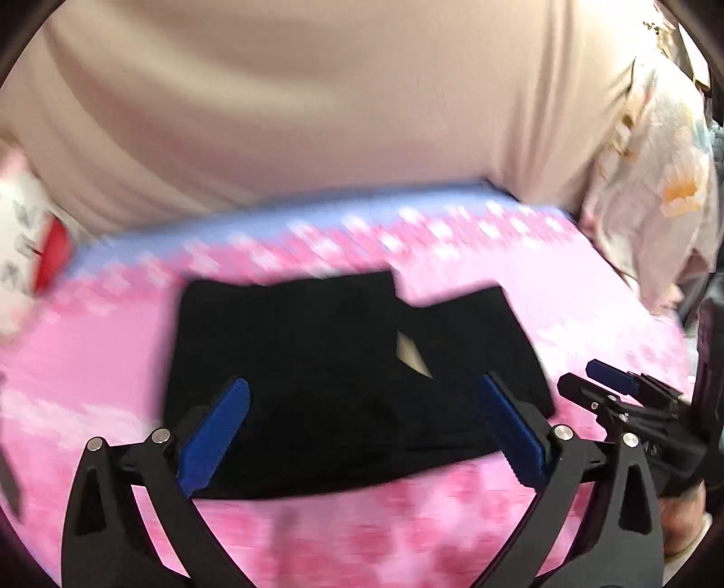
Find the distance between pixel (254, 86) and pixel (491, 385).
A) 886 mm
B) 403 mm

B) 403 mm

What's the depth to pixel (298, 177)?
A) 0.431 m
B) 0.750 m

A) 0.431 m

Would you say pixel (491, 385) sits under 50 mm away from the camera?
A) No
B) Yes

A) No

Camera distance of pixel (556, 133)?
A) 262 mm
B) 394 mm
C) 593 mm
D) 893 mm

B) 394 mm

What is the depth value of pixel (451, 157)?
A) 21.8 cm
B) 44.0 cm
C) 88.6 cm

B) 44.0 cm

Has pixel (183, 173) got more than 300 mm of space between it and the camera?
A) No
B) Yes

B) Yes

